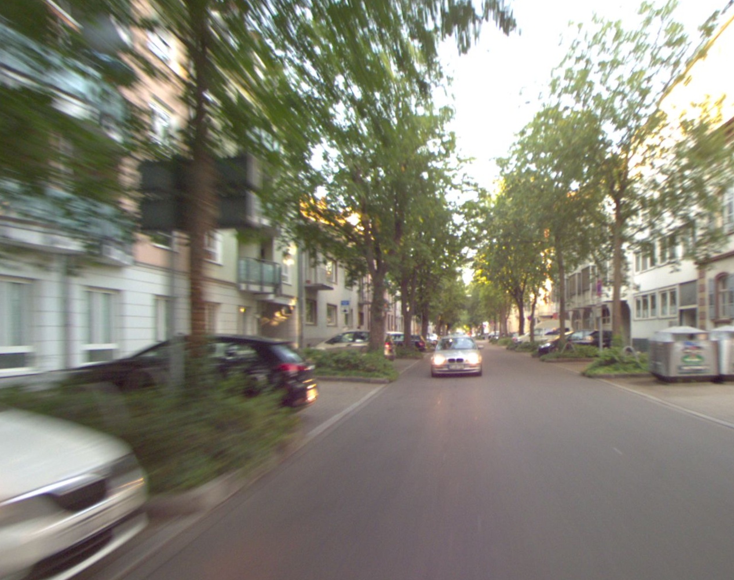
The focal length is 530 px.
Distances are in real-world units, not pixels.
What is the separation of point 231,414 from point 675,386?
40.6 feet

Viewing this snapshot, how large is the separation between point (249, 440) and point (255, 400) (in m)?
1.78

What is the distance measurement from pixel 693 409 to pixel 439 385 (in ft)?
24.7

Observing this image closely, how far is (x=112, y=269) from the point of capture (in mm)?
14848

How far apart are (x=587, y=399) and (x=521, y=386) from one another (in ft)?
10.1

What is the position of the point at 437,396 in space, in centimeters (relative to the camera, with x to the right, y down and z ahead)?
(187, 274, 1323)

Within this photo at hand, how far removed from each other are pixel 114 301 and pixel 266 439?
996 centimetres

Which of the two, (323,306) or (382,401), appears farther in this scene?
(323,306)

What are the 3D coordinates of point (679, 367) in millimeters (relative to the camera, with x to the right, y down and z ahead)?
(8568, 2101, 12995)

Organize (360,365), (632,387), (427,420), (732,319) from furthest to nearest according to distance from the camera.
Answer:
1. (732,319)
2. (360,365)
3. (632,387)
4. (427,420)

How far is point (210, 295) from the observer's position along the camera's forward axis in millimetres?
20225

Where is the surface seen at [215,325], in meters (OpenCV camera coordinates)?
(-5.36, 1.42, 20.91)

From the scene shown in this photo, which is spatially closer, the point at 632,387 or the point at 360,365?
the point at 632,387

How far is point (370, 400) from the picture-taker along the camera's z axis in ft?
43.5

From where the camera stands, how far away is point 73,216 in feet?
33.2

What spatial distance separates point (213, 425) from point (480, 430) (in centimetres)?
418

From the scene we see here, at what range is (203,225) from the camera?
6.57 meters

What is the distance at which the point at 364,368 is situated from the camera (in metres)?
16.6

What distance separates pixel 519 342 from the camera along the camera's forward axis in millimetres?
40035

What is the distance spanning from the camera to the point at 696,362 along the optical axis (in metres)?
12.9

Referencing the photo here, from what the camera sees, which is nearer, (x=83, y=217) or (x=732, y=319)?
(x=83, y=217)

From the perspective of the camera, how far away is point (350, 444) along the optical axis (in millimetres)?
8032

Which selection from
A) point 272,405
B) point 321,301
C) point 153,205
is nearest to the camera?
point 272,405
